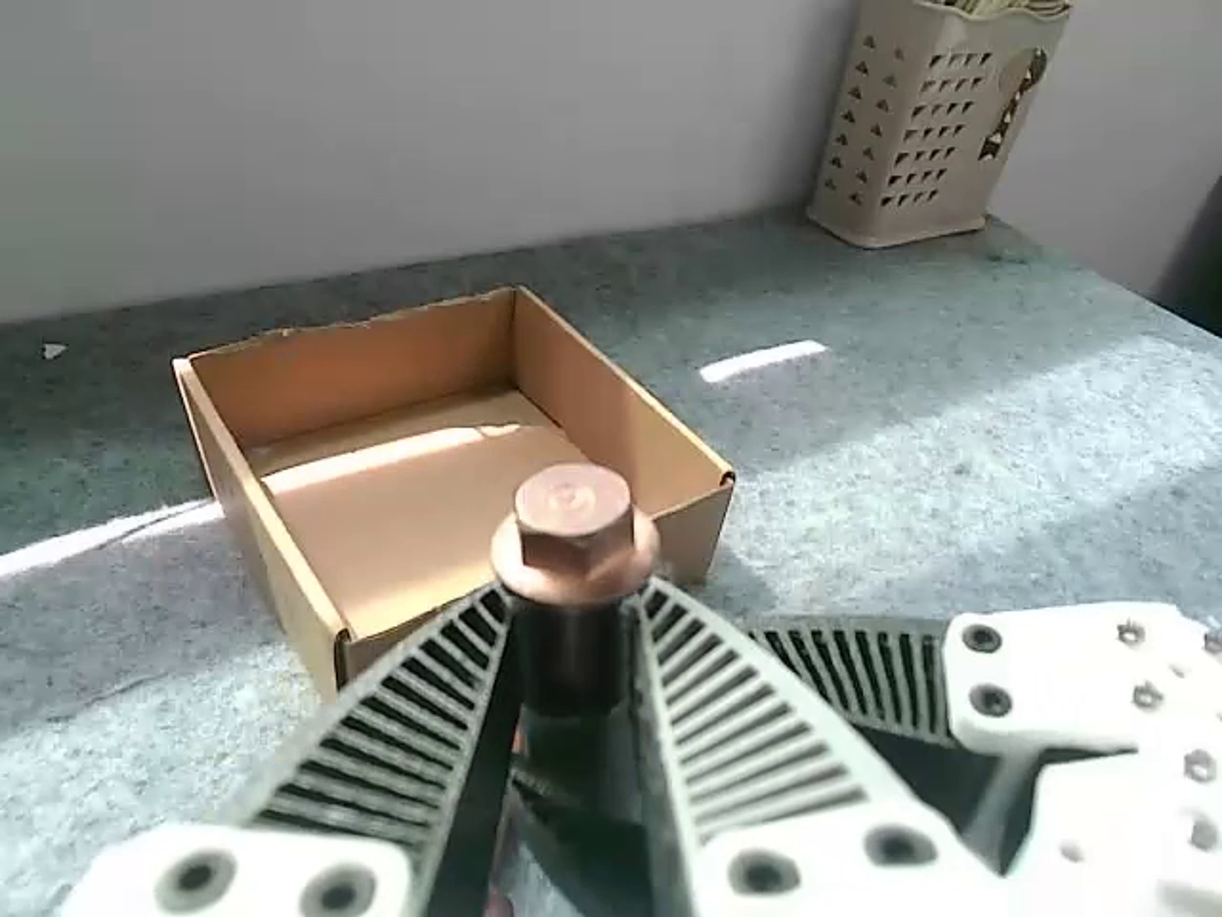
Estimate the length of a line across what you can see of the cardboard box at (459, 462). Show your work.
Physical size ≈ 16.0 cm
Edges: (236, 533), (655, 401)
Apparent size = sqrt((655 - 236)^2 + (533 - 401)^2) = 439 px
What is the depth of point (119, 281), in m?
0.43
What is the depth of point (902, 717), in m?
0.12
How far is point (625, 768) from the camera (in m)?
0.12
